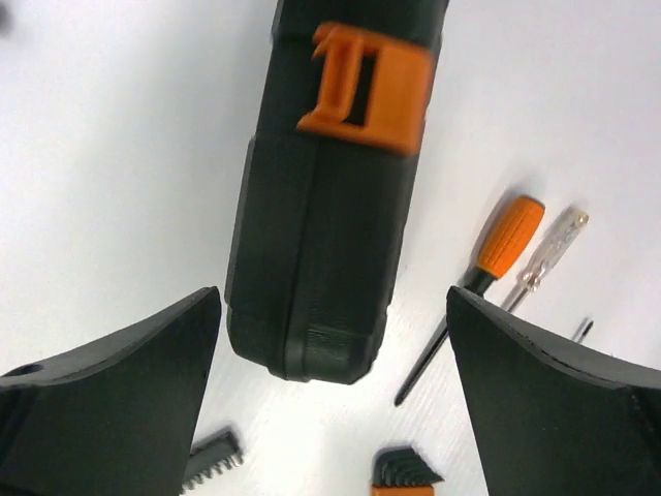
Given 16 cm, is the bit strip at column 212, row 455 nearer the camera than that? no
Given 16 cm, is pixel column 53, row 74 nearer the camera than that? no
Given 23 cm, is the orange-handled screwdriver at column 506, row 238 nearer the camera than that? no
Given 10 cm, is pixel column 128, row 177 nearer the camera than that? no
Given 13 cm, is pixel column 152, row 336 nearer the camera than that? yes
